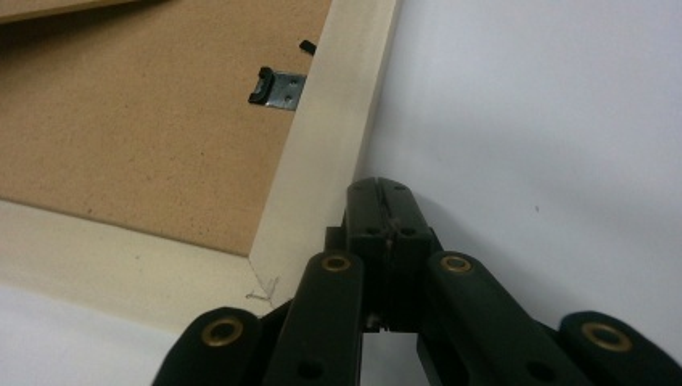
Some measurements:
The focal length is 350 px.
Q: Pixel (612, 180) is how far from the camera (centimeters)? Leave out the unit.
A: 11.2
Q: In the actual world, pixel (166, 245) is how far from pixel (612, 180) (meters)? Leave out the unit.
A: 0.152
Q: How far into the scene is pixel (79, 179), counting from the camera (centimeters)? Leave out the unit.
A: 15.3
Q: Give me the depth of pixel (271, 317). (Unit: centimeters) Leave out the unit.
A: 6.5
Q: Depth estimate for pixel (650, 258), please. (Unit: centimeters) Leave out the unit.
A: 10.3
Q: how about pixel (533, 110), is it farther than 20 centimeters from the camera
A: no
